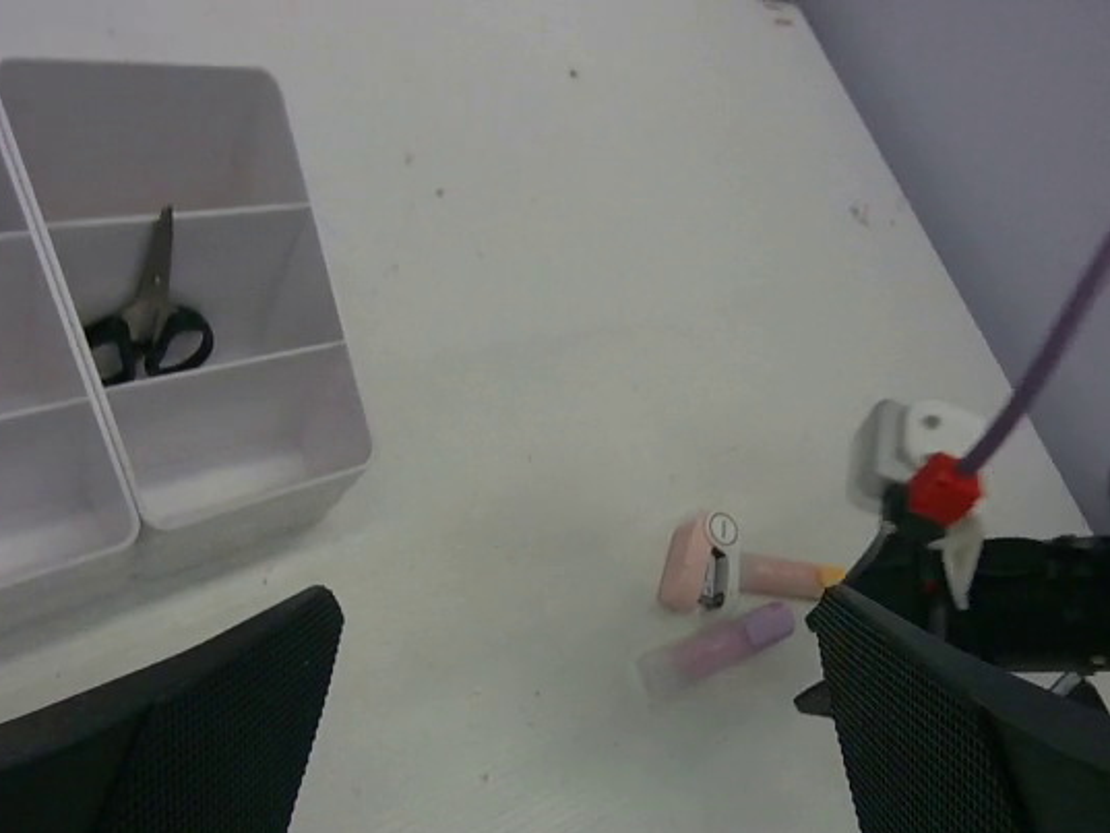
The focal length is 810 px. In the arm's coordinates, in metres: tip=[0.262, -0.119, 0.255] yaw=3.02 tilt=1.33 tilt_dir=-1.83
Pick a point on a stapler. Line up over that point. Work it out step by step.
Stapler: pixel (697, 561)
Where the gripper would land: (287, 777)
Error right in the image ~ 0.204 m
Error up in the image ~ 0.133 m
Image right, in the arm's axes = (cos(yaw), sin(yaw)) = (cos(3.02), sin(3.02)) = (-0.993, 0.121)
Image up, in the arm's axes = (-sin(yaw), cos(yaw)) = (-0.121, -0.993)
Move = error right * image right + error up * image up = 0.204 * (-0.993, 0.121) + 0.133 * (-0.121, -0.993) = (-0.219, -0.107) m
Goal = tip + move = (0.262, -0.119) + (-0.219, -0.107) = (0.043, -0.226) m
Length of the move = sqrt((-0.219)**2 + (-0.107)**2) = 0.244 m
Already lined up (within 0.02 m)? 0.244 >= 0.02, so no
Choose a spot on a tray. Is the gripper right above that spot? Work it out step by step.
Tray: pixel (249, 466)
Where the gripper would land: (287, 777)
Error right in the image ~ -0.041 m
Error up in the image ~ 0.138 m
Image right, in the arm's axes = (cos(yaw), sin(yaw)) = (cos(3.02), sin(3.02)) = (-0.993, 0.121)
Image up, in the arm's axes = (-sin(yaw), cos(yaw)) = (-0.121, -0.993)
Move = error right * image right + error up * image up = -0.041 * (-0.993, 0.121) + 0.138 * (-0.121, -0.993) = (0.024, -0.142) m
Goal = tip + move = (0.262, -0.119) + (0.024, -0.142) = (0.286, -0.261) m
Length of the move = sqrt(0.024**2 + (-0.142)**2) = 0.144 m
Lined up (within 0.02 m)? 0.144 >= 0.02, so no
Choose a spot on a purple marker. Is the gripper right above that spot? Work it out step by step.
Purple marker: pixel (720, 650)
Where the gripper would land: (287, 777)
Error right in the image ~ 0.229 m
Error up in the image ~ 0.086 m
Image right, in the arm's axes = (cos(yaw), sin(yaw)) = (cos(3.02), sin(3.02)) = (-0.993, 0.121)
Image up, in the arm's axes = (-sin(yaw), cos(yaw)) = (-0.121, -0.993)
Move = error right * image right + error up * image up = 0.229 * (-0.993, 0.121) + 0.086 * (-0.121, -0.993) = (-0.238, -0.058) m
Goal = tip + move = (0.262, -0.119) + (-0.238, -0.058) = (0.024, -0.177) m
Length of the move = sqrt((-0.238)**2 + (-0.058)**2) = 0.245 m
Lined up (within 0.02 m)? 0.245 >= 0.02, so no
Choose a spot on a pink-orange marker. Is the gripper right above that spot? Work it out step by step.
Pink-orange marker: pixel (784, 573)
Where the gripper would land: (287, 777)
Error right in the image ~ 0.283 m
Error up in the image ~ 0.143 m
Image right, in the arm's axes = (cos(yaw), sin(yaw)) = (cos(3.02), sin(3.02)) = (-0.993, 0.121)
Image up, in the arm's axes = (-sin(yaw), cos(yaw)) = (-0.121, -0.993)
Move = error right * image right + error up * image up = 0.283 * (-0.993, 0.121) + 0.143 * (-0.121, -0.993) = (-0.298, -0.108) m
Goal = tip + move = (0.262, -0.119) + (-0.298, -0.108) = (-0.036, -0.227) m
Length of the move = sqrt((-0.298)**2 + (-0.108)**2) = 0.317 m
Lined up (within 0.02 m)? 0.317 >= 0.02, so no
